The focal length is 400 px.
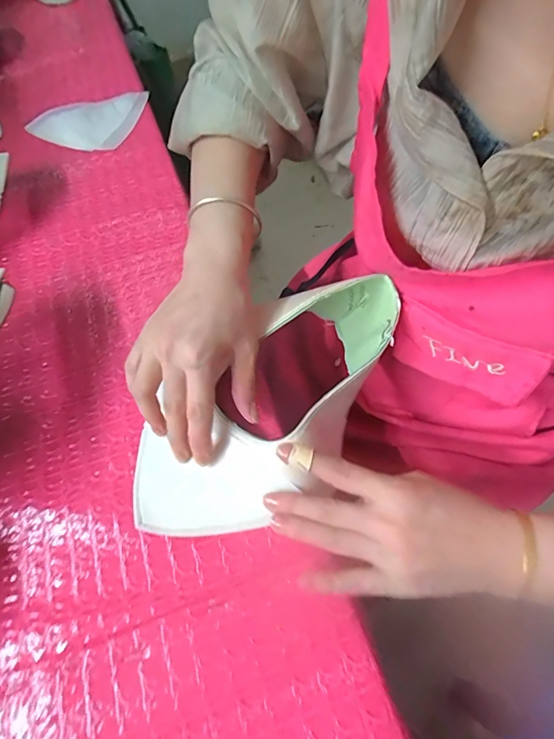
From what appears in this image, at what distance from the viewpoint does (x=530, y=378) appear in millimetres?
268

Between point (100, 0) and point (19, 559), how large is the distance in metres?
0.74

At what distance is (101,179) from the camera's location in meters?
0.44

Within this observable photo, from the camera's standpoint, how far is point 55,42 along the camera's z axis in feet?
1.80

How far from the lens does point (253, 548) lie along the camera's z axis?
0.881 ft

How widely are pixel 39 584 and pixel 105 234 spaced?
0.31 metres

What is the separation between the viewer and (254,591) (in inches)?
10.04

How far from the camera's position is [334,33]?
0.25 m

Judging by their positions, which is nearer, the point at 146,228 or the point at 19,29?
the point at 146,228

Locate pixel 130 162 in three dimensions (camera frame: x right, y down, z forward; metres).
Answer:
(-0.163, -0.230, 0.446)

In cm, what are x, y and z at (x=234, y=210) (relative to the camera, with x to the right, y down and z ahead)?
(-3.2, -11.8, 29.8)

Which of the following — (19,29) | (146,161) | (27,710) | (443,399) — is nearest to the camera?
(27,710)

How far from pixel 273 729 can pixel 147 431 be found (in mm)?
200

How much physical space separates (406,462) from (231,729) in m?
0.27

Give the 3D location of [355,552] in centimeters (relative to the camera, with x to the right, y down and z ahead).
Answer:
(4.6, 10.8, 23.8)

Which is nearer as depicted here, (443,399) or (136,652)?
(136,652)

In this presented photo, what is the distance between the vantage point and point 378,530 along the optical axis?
23.5cm

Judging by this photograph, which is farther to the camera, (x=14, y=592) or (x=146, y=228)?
(x=146, y=228)

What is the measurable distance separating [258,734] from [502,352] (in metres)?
0.27

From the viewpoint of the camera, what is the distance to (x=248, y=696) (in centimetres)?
23.1

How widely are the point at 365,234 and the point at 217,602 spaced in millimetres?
266

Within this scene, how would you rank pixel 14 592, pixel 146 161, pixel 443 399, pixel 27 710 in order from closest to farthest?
pixel 27 710, pixel 14 592, pixel 443 399, pixel 146 161

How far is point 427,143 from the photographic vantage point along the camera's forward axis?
0.607ft
